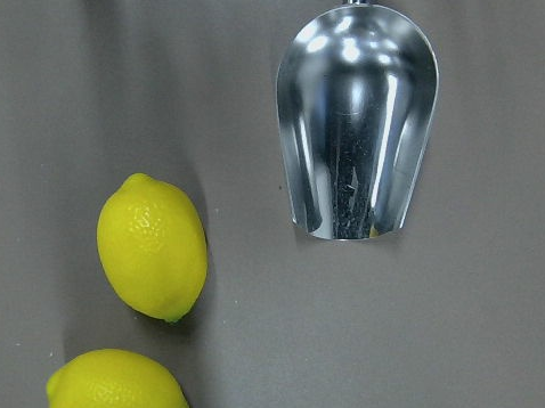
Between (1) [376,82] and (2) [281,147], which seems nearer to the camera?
(1) [376,82]

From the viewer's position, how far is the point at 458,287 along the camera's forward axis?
361 mm

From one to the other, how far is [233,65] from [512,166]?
7.81 inches

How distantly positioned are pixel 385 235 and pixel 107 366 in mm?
196

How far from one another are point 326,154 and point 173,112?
0.109m

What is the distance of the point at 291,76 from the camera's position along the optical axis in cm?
32.4

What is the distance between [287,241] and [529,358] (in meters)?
0.178

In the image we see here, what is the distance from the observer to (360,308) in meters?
0.361

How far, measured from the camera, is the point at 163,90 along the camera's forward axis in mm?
356

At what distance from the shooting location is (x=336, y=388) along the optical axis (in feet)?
1.190

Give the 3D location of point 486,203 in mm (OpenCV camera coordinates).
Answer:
(142, -1, 359)

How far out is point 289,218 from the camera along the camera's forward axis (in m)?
0.359

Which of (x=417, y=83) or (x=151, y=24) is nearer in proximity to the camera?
(x=417, y=83)

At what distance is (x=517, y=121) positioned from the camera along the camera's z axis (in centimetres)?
35.7

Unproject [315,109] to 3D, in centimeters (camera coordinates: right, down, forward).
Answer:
(2.6, -5.8, 32.7)

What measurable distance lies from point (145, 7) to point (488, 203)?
0.267 metres

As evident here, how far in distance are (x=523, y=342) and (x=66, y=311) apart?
310mm

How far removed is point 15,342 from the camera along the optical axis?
0.361 meters

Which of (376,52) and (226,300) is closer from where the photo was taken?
(376,52)

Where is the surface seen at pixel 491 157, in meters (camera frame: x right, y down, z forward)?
(0.145, -0.031, 0.358)

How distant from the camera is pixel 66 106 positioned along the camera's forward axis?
1.168 feet
